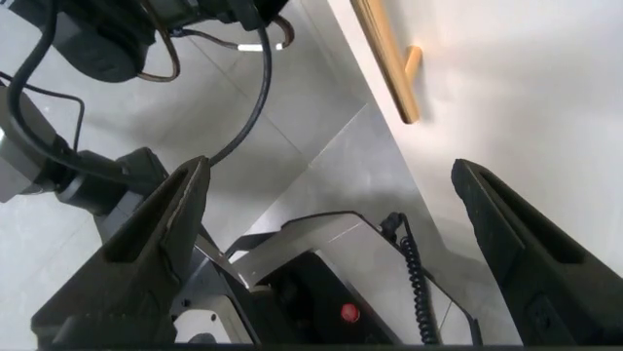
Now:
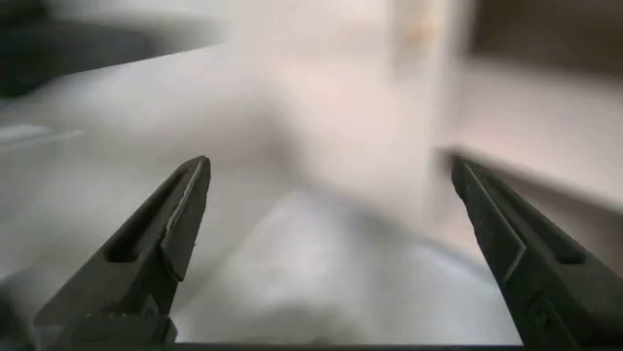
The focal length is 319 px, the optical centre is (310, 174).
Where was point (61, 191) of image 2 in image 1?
[162, 84]
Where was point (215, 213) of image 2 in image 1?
[296, 109]
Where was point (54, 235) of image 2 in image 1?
[163, 124]
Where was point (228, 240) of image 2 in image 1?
[311, 137]
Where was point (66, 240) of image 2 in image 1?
[173, 128]
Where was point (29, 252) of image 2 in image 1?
[148, 137]
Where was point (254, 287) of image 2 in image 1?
[337, 181]
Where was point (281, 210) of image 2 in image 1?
[363, 107]
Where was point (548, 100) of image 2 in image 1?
out of view
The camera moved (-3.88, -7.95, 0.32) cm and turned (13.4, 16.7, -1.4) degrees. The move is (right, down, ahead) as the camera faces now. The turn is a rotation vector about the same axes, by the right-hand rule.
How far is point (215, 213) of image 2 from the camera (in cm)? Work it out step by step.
Same point in image 1: (296, 109)
Lens distortion: small
Corrected for the turn = (296, 109) rotated by (-13.4, -16.7, 1.4) degrees = (200, 182)
Parallax in y = 182 - 213 = -31 px
Pixels from centre = 182 - 174 = 8 px
Depth = (focal length · move down - pixels from centre · move ahead) / parallax = (319 · (-7.95) - 8 · 0.32) / (-31) = (-2536.05 - 2.56) / (-31) = -2538.61 / (-31) = 81.9 cm
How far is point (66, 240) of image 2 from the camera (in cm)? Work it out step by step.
Same point in image 1: (173, 128)
Lens distortion: small
Corrected for the turn = (173, 128) rotated by (-13.4, -16.7, 1.4) degrees = (45, 197)
Parallax in y = 197 - 240 = -43 px
Pixels from centre = 197 - 174 = 23 px
Depth = (focal length · move down - pixels from centre · move ahead) / parallax = (319 · (-7.95) - 23 · 0.32) / (-43) = (-2536.05 - 7.36) / (-43) = -2543.41 / (-43) = 59.1 cm
